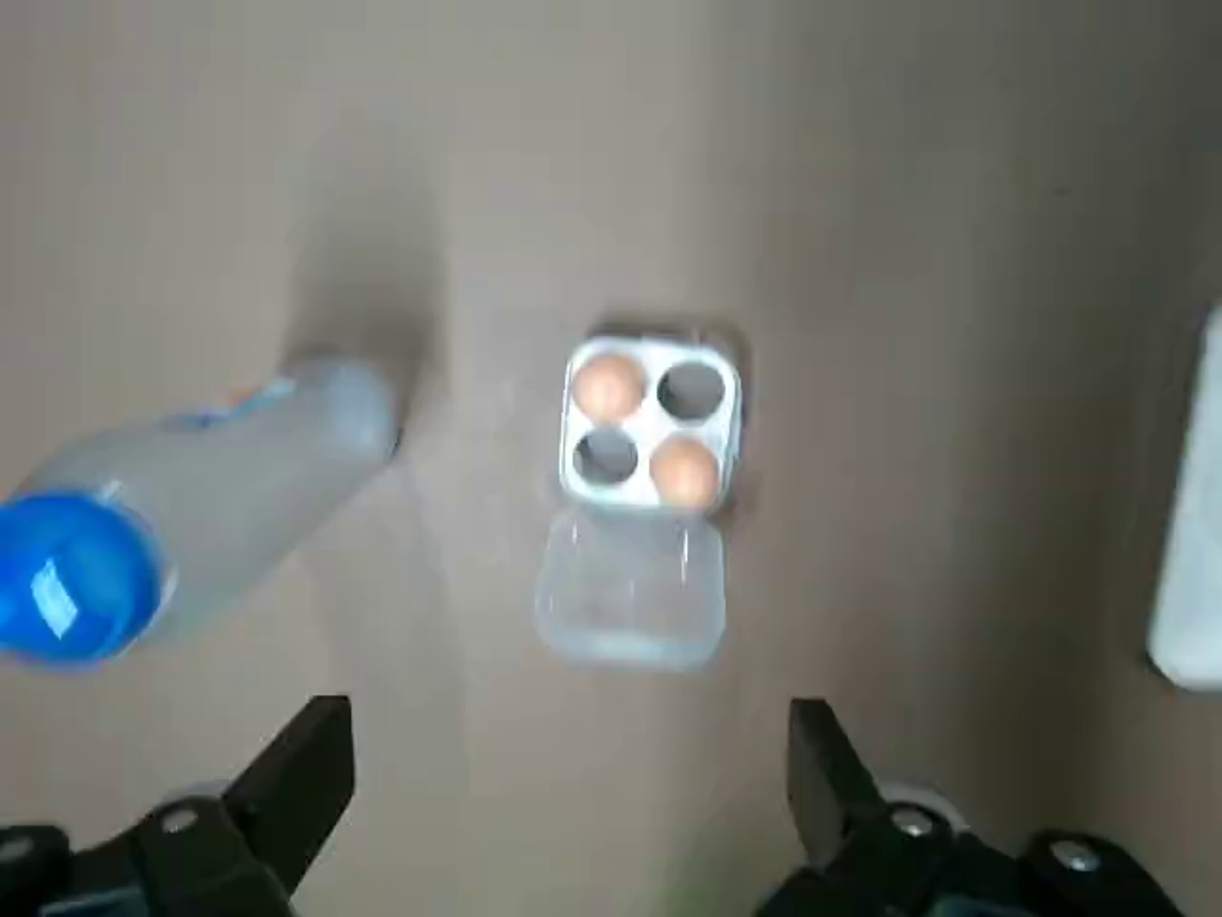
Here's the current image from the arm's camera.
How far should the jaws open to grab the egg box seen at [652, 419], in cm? 10.8
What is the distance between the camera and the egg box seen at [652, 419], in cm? 45.0
